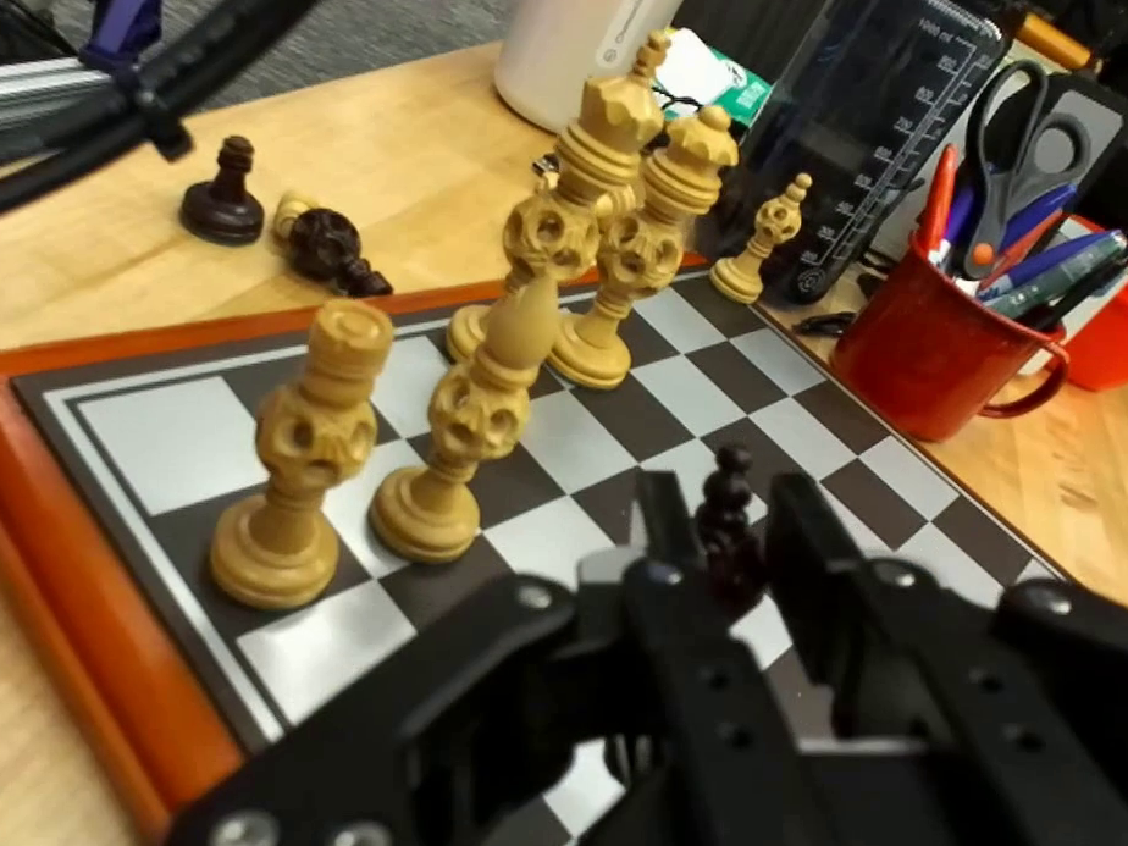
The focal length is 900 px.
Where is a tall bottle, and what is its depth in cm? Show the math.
Pixel: (860, 147)
Opposite edges: (776, 80), (916, 173)
Size in pixels = √((916 − 776)² + (173 − 80)²) = 168 px
Actual size ≈ 8.9 cm
Depth = focal length × actual size / size in pixels = 900 × 8.9 / 168 = 47.7 cm
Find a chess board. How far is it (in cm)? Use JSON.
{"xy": [99, 612], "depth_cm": 19.5}
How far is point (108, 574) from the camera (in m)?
0.201
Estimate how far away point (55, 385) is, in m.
0.232
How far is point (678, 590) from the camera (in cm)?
12.3
